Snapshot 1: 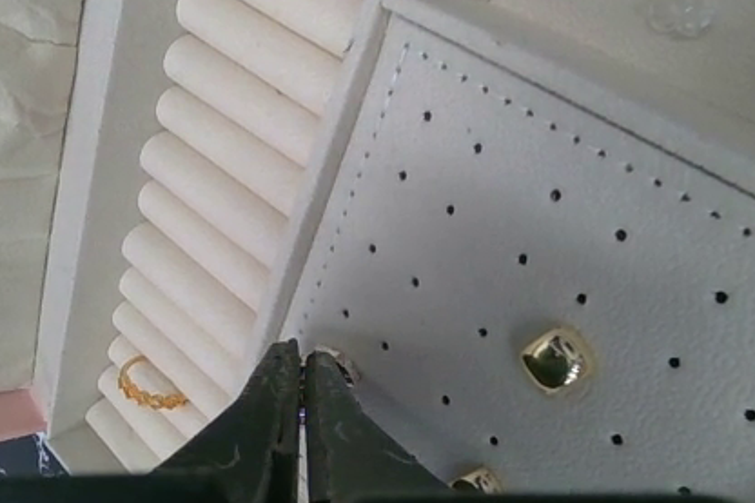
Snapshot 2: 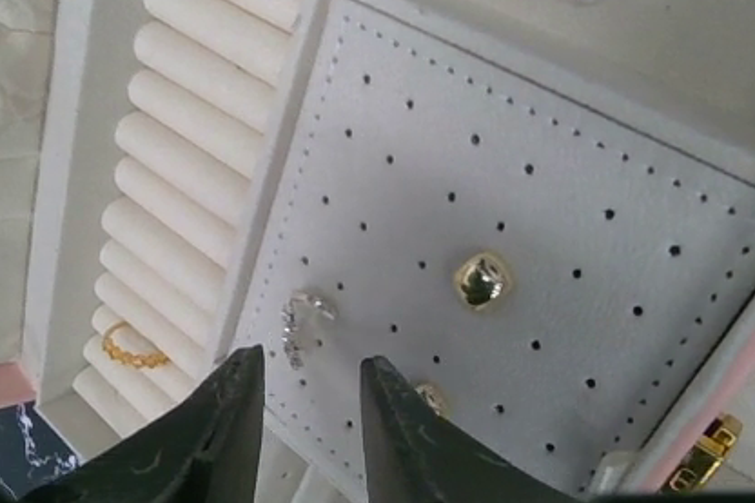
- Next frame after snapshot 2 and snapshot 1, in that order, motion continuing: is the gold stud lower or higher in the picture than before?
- lower
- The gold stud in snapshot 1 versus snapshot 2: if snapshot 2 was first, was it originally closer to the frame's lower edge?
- no
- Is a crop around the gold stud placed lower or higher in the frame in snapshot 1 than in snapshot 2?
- lower
